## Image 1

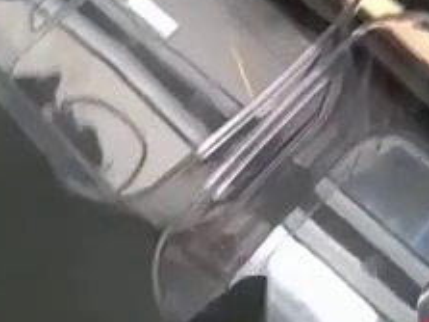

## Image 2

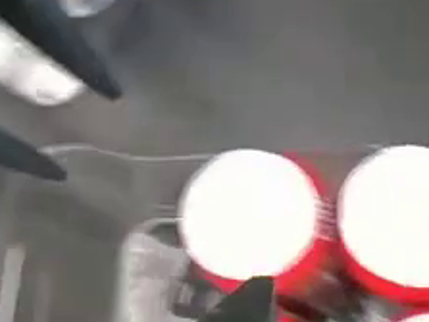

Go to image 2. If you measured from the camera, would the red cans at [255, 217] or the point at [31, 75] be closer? the red cans at [255, 217]
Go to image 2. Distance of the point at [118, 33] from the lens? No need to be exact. 476 mm
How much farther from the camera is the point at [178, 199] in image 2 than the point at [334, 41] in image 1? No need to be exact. 146 mm
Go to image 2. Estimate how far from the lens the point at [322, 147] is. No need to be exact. 392 mm
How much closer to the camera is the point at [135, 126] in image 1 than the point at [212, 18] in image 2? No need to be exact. 67 mm
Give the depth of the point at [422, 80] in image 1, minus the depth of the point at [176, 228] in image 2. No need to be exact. -55 mm
